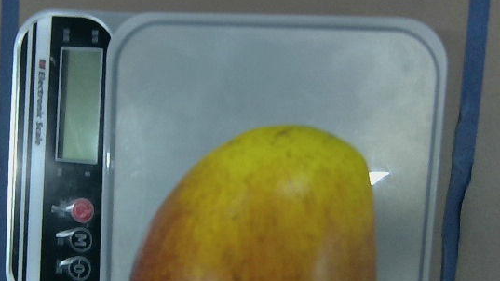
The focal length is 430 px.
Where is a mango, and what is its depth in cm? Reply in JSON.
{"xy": [263, 269], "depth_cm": 11.8}
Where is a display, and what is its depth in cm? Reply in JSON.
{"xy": [79, 102], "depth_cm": 21.6}
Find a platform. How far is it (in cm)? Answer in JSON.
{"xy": [277, 83], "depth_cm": 20.4}
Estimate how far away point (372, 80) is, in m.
0.202
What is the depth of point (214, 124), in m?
0.206
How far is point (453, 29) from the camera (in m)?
0.211
